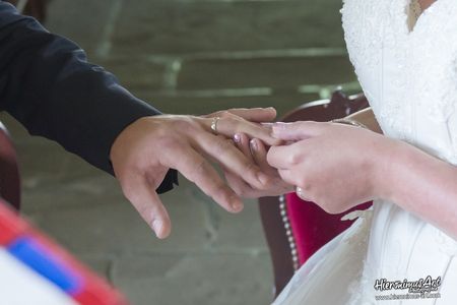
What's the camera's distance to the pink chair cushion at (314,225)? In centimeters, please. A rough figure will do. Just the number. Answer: 165
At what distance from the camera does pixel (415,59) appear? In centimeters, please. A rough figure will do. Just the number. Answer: 128
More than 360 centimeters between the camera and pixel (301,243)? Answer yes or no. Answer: No
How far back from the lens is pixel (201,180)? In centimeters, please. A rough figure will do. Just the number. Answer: 125
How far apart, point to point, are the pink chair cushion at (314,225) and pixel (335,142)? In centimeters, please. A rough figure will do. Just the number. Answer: 45
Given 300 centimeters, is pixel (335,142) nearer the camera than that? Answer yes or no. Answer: Yes
